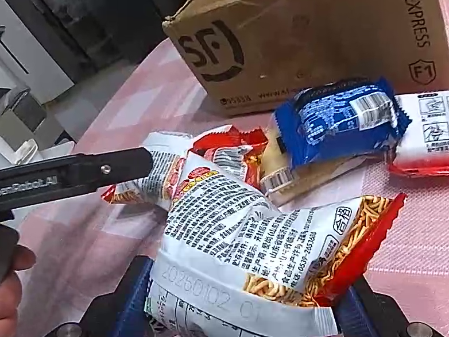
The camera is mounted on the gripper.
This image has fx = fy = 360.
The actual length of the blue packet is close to 6.7 centimeters.
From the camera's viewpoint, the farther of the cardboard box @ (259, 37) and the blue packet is the cardboard box.
